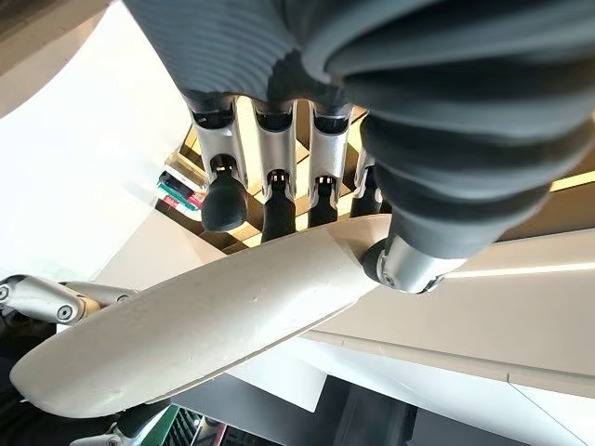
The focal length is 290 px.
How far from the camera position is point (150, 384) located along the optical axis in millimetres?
106

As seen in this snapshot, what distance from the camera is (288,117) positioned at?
0.430ft

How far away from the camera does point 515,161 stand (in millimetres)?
51

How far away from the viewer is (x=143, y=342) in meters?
0.101

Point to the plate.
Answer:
(215, 324)

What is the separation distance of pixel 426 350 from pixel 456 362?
0.059m

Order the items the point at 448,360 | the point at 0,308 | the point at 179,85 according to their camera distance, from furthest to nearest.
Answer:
1. the point at 448,360
2. the point at 0,308
3. the point at 179,85

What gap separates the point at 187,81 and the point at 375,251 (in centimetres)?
8.9

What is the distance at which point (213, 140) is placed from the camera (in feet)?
0.404

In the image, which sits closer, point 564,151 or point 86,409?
point 564,151

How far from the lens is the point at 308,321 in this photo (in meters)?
0.121

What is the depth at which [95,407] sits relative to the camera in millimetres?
105

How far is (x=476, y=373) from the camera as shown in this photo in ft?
1.518

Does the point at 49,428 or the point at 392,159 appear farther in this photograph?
the point at 49,428

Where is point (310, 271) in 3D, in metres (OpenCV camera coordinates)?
(0.002, 0.013, 0.115)

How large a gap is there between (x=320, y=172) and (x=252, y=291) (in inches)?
3.05

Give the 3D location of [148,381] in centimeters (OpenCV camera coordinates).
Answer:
(-5.6, 5.1, 10.5)
